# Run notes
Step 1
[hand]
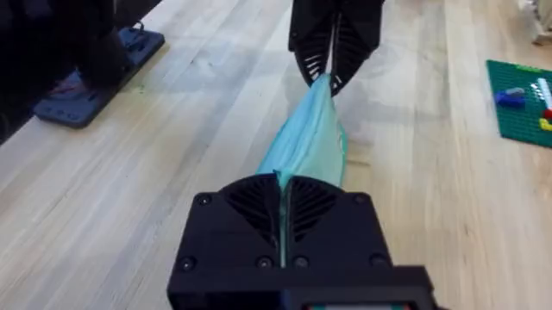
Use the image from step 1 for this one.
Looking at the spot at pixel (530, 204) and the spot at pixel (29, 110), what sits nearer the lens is the spot at pixel (530, 204).
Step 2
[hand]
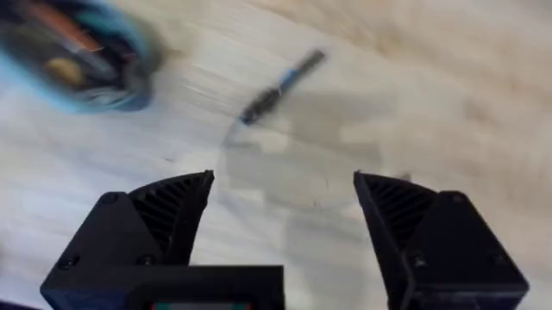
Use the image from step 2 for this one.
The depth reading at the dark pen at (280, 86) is 39 centimeters.
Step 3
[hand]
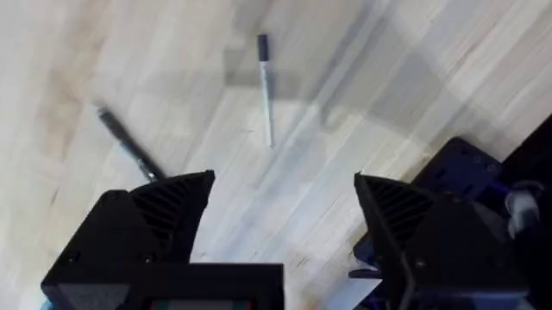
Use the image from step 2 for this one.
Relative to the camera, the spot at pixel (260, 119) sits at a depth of 39 centimeters.
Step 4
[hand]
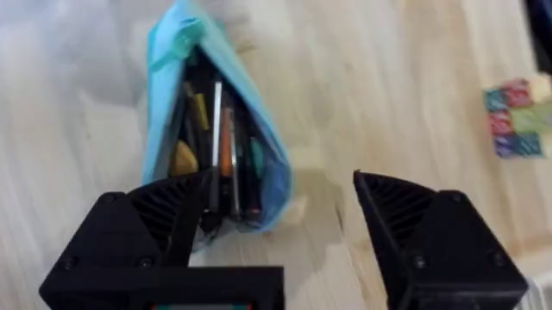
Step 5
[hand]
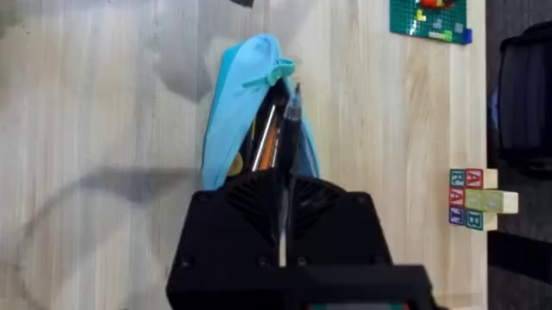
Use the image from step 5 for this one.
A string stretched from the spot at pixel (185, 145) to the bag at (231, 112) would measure 9 centimeters.
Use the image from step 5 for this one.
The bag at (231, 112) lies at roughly 32 centimeters from the camera.
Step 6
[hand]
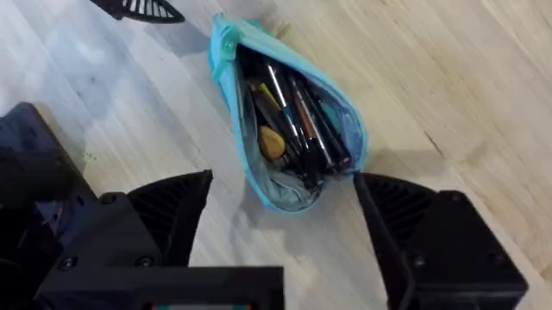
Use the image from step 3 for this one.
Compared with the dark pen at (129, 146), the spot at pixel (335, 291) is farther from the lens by 9 centimeters.
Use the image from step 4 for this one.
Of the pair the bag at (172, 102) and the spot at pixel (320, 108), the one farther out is the spot at pixel (320, 108).
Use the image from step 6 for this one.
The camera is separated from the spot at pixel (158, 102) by 41 centimeters.
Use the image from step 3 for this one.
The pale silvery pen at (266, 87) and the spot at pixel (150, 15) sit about 14 centimeters from each other.
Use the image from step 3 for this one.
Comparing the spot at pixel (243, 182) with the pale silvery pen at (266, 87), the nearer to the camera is the pale silvery pen at (266, 87).
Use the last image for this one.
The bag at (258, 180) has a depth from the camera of 30 centimeters.
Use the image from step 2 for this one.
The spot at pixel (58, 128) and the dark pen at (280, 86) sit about 28 centimeters from each other.
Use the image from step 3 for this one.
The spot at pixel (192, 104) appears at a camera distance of 36 centimeters.
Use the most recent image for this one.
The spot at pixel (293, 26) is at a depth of 38 centimeters.
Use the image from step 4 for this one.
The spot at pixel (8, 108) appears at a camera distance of 30 centimeters.
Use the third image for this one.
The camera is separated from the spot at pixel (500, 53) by 32 centimeters.
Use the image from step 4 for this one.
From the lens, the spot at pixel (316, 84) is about 36 centimeters away.
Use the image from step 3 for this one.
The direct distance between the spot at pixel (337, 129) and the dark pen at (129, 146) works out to 25 centimeters.
